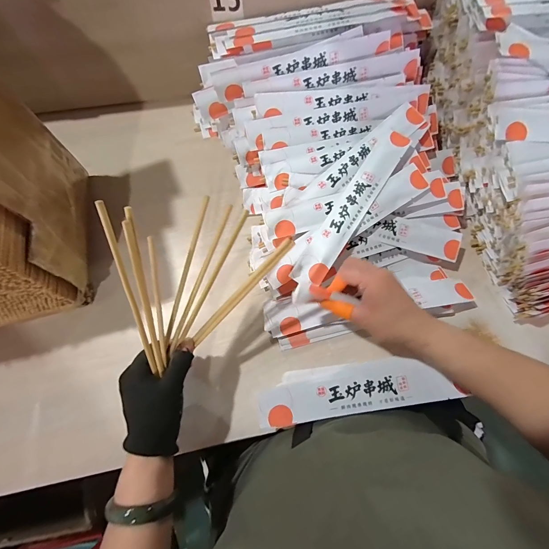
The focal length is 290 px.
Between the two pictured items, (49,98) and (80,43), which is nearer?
(80,43)

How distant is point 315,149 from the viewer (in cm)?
46.2

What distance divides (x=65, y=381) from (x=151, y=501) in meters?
0.242

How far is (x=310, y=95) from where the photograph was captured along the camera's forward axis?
439 mm

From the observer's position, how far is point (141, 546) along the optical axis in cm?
30.6

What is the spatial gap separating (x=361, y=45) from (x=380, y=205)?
247 millimetres

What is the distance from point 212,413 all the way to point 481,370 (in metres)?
0.342

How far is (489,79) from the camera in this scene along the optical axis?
1.259 feet

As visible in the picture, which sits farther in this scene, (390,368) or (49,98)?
(49,98)

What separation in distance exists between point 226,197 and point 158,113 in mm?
235

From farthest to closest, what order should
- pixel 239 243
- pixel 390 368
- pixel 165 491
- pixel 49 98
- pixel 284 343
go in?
pixel 49 98, pixel 239 243, pixel 284 343, pixel 390 368, pixel 165 491

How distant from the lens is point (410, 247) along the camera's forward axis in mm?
430

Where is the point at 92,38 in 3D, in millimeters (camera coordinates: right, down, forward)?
(-287, -377, 472)

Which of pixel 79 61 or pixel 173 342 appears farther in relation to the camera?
pixel 79 61

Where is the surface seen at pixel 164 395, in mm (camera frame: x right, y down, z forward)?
(-124, 138, 353)

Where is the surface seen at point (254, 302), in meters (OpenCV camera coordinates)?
(-0.029, 0.042, 0.460)

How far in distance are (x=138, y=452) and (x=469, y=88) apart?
0.642 meters

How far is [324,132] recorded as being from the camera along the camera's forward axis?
0.457 meters

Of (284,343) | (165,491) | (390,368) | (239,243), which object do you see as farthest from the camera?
(239,243)

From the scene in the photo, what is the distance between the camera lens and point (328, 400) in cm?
38.4

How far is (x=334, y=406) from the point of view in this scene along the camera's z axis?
38.2 cm

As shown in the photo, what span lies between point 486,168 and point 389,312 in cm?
27.2

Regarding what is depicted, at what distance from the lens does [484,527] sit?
19.6 centimetres
